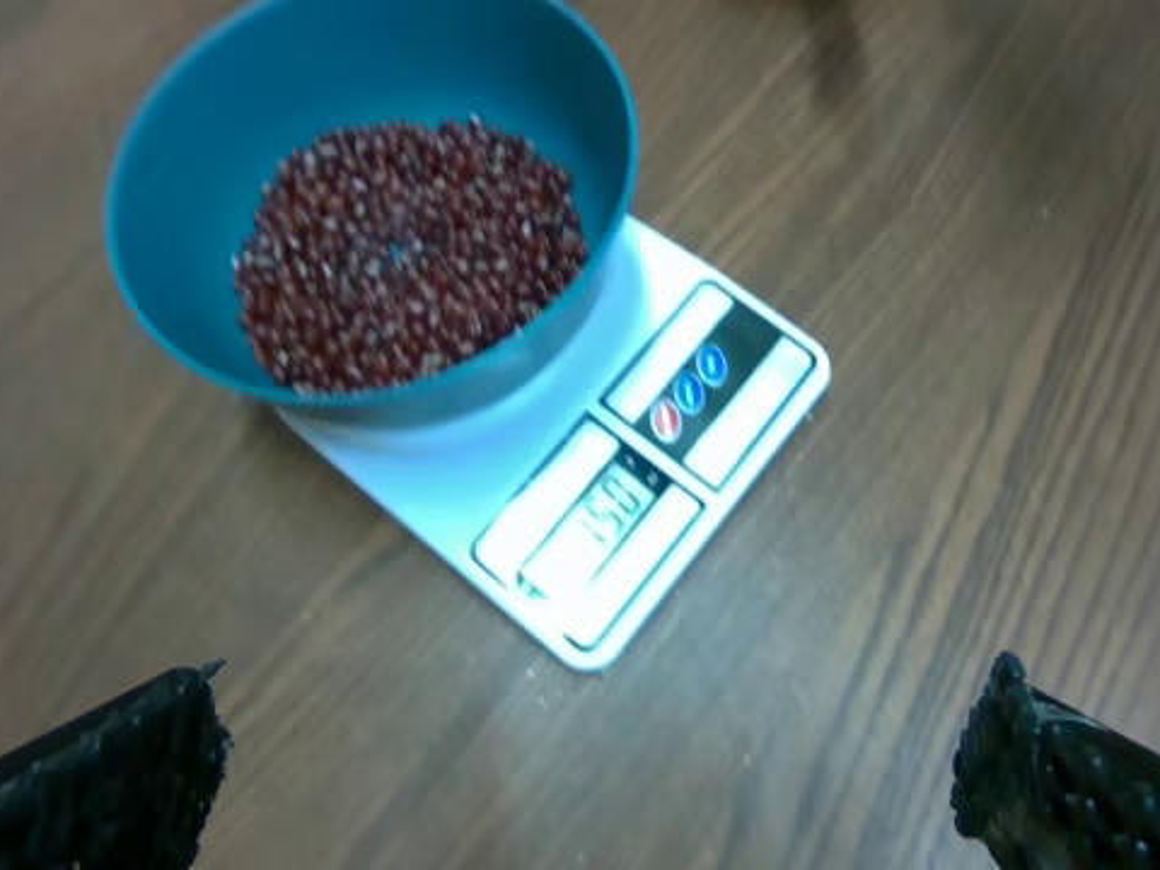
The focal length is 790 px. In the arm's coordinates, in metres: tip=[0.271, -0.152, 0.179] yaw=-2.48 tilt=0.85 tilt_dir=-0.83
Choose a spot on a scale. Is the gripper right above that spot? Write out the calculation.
Scale: at (416, 477)
Where the gripper would land: (648, 747)
Error right in the picture ≈ -0.082 m
Error up in the picture ≈ 0.090 m
Picture right, in the arm's axes = (cos(yaw), sin(yaw)) = (cos(-2.48), sin(-2.48)) = (-0.789, -0.614)
Picture up, in the arm's axes = (-sin(yaw), cos(yaw)) = (0.614, -0.789)
Move = error right × picture right + error up × picture up = -0.082 × (-0.789, -0.614) + 0.090 × (0.614, -0.789) = (0.120, -0.021) m
New position = tip + move = (0.271, -0.152) + (0.120, -0.021) = (0.391, -0.173) m
Distance to move = √(0.120² + (-0.021)²) = 0.122 m
Lined up (within 0.02 m)? 0.122 ≥ 0.02, so no
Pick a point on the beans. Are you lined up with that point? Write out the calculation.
Beans: at (402, 242)
Where the gripper would land: (648, 747)
Error right in the picture ≈ -0.088 m
Error up in the picture ≈ 0.172 m
Picture right, in the arm's axes = (cos(yaw), sin(yaw)) = (cos(-2.48), sin(-2.48)) = (-0.789, -0.614)
Picture up, in the arm's axes = (-sin(yaw), cos(yaw)) = (0.614, -0.789)
Move = error right × picture right + error up × picture up = -0.088 × (-0.789, -0.614) + 0.172 × (0.614, -0.789) = (0.175, -0.082) m
New position = tip + move = (0.271, -0.152) + (0.175, -0.082) = (0.446, -0.234) m
Distance to move = √(0.175² + (-0.082)²) = 0.193 m
Lined up (within 0.02 m)? 0.193 ≥ 0.02, so no
